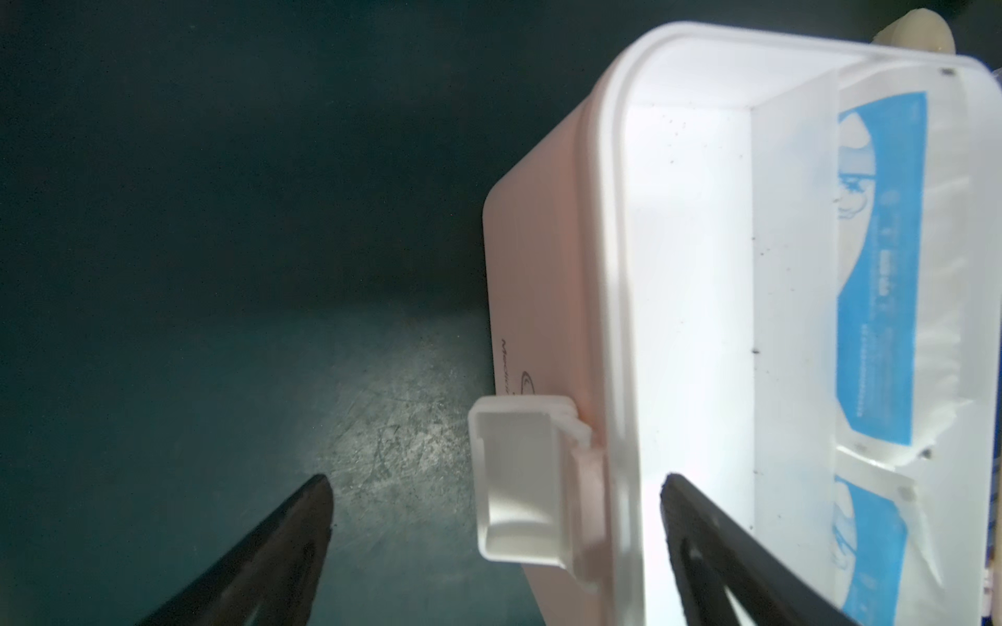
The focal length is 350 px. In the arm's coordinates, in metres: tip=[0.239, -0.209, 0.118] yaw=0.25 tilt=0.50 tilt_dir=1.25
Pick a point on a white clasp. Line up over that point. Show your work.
White clasp: pixel (520, 487)
Going straight down, the gripper lands at: (487, 484)
Offset right in the image: about 0.009 m
Offset up in the image: about -0.001 m
Image right, in the arm's axes = (cos(yaw), sin(yaw)) = (cos(0.25), sin(0.25)) = (0.969, 0.247)
Image up, in the arm's axes = (-sin(yaw), cos(yaw)) = (-0.247, 0.969)
Move = offset right * image right + offset up * image up = 0.009 * (0.969, 0.247) + (-0.001) * (-0.247, 0.969) = (0.009, 0.001) m
Goal = tip + move = (0.239, -0.209) + (0.009, 0.001) = (0.248, -0.208) m
Length of the move = sqrt(0.009^2 + 0.001^2) = 0.009 m
Already lined up (within 0.02 m)? 0.009 < 0.02, so yes
